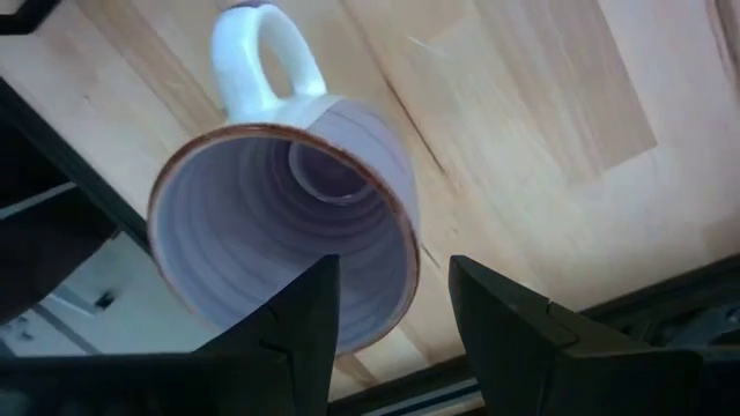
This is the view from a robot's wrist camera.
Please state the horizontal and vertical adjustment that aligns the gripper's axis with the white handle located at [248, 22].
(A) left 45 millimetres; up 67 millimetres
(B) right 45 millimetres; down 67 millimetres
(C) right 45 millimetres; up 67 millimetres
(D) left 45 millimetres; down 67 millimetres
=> A
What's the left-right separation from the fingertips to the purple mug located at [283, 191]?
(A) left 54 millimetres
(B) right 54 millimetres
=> A
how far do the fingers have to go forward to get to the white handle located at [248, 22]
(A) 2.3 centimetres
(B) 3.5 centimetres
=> A
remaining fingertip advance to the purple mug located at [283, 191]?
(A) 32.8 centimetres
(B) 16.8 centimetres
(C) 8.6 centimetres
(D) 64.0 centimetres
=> C
